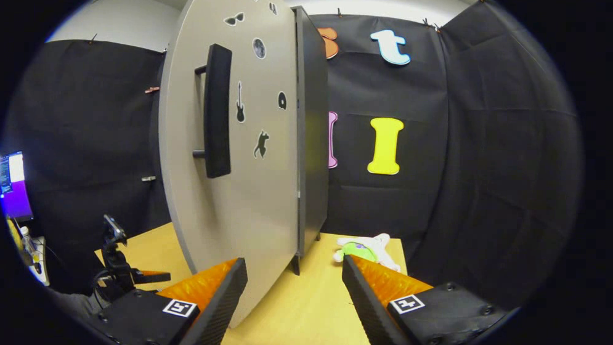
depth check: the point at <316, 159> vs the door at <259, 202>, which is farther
The point at <316, 159>.

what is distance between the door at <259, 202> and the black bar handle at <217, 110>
19.5cm.

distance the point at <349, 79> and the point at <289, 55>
54.7cm.

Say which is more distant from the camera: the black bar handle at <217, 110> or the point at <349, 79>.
The point at <349, 79>.

